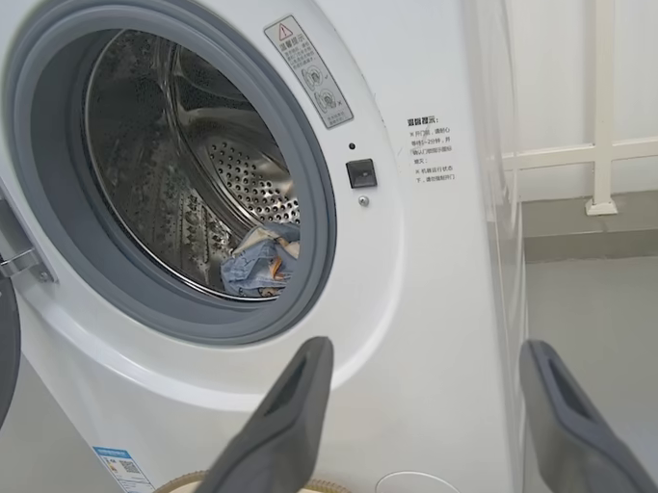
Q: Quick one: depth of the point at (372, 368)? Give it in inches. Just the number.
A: 16.9
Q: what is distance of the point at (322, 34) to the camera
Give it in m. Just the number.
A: 0.332
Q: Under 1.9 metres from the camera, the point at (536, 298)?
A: Yes.
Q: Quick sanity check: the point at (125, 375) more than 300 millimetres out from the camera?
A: Yes.
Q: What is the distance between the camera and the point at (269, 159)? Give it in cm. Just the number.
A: 76.0
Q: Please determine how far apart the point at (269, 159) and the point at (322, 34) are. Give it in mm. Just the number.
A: 437
